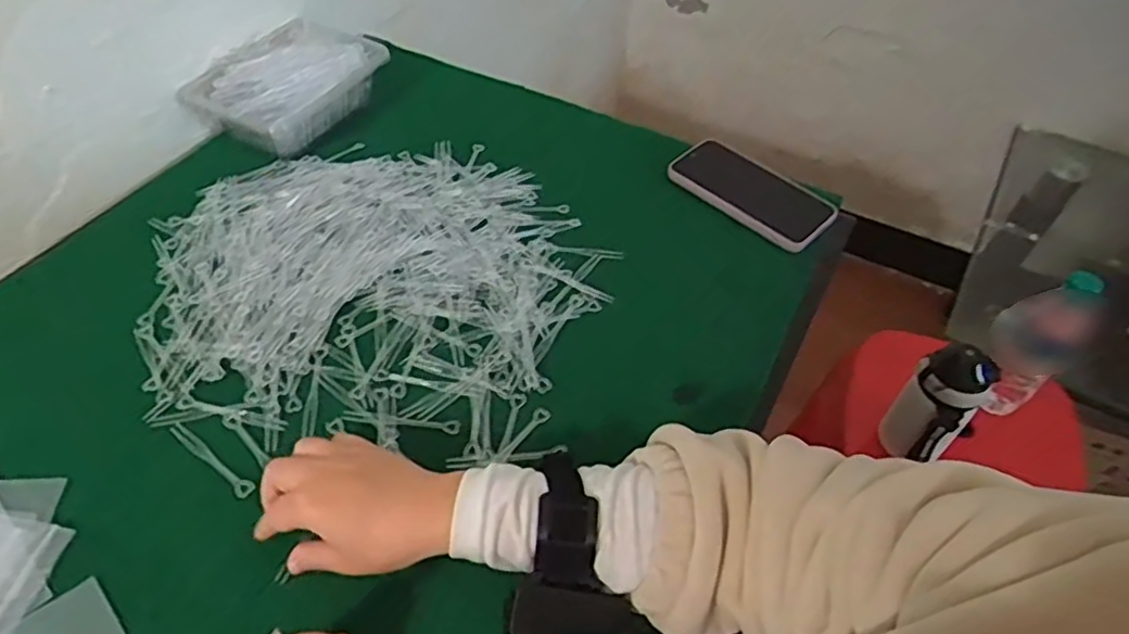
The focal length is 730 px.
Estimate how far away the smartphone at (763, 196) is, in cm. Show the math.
Edge pixels: (679, 155), (819, 235)
True size across the line of sight ≈ 16.1 cm
Size in pixels = sqrt((819 - 679)^2 + (235 - 155)^2) = 161 px
Depth = focal length * true size / size in pixels = 730 * 16.1 / 161 = 73.0 cm
